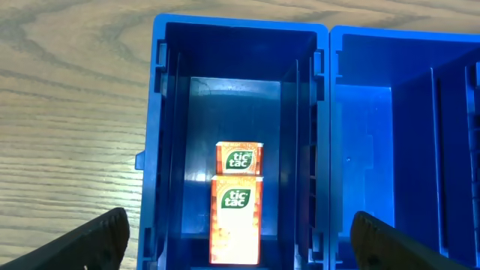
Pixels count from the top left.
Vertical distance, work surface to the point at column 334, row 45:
86 mm.
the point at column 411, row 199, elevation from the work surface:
23 mm.
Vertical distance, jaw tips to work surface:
110 mm.
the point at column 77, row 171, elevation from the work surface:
0 mm.
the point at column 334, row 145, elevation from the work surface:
85 mm.
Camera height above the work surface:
210 mm.
